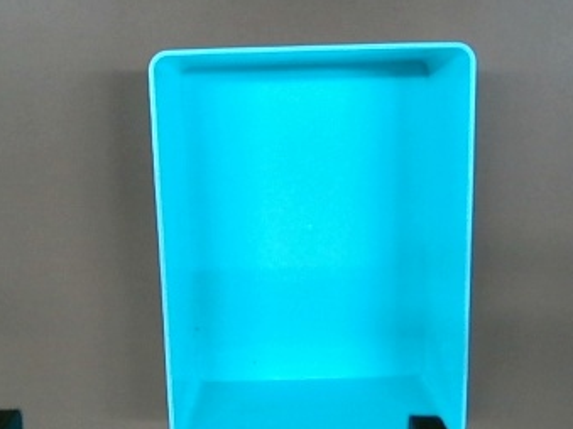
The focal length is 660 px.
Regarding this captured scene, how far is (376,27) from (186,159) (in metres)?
0.204

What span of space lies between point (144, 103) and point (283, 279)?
205 millimetres

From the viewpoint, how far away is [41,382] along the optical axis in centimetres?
62.8

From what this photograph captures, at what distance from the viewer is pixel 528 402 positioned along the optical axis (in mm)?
650

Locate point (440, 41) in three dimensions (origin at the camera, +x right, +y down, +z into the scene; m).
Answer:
(0.136, -0.154, 0.578)

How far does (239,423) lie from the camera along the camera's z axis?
56.3 centimetres

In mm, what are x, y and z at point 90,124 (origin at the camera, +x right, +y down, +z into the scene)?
(-177, -82, 581)

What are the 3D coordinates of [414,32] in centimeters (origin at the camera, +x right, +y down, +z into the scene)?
(11.3, -16.1, 57.5)

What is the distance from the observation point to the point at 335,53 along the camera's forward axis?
0.495m

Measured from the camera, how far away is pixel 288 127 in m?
0.586

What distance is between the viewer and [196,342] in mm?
608

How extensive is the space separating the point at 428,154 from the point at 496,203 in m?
0.080

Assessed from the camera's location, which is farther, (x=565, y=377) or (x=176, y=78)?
(x=565, y=377)

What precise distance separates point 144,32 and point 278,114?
138 mm

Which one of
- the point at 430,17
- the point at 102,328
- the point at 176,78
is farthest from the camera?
the point at 102,328

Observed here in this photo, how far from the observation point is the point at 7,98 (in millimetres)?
574

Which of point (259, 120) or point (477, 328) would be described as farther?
point (477, 328)

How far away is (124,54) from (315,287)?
0.901 feet

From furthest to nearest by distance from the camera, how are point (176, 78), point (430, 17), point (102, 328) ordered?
point (102, 328) → point (430, 17) → point (176, 78)

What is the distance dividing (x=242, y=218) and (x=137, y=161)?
10.9 centimetres

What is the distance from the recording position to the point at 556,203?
611 millimetres

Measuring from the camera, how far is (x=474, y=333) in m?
0.634
